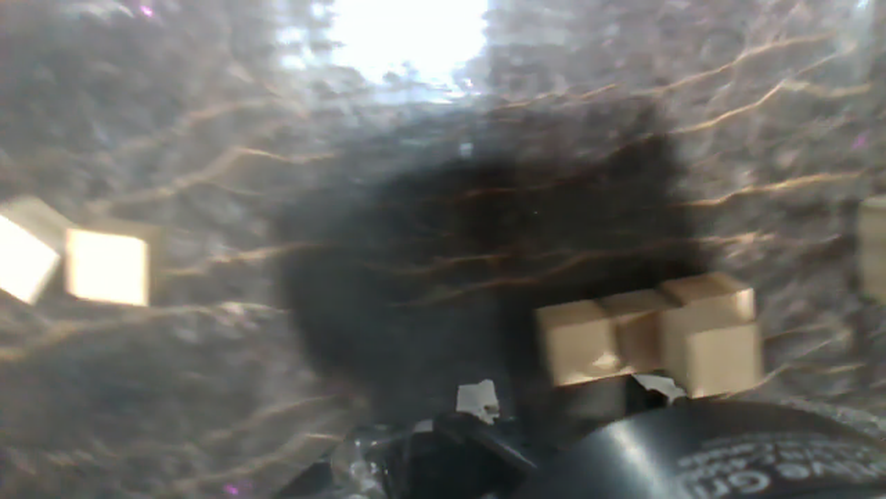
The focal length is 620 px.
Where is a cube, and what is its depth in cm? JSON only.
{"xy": [115, 247], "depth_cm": 26.9}
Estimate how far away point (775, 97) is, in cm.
29.9
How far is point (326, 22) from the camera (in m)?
0.278
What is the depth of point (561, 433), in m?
0.338
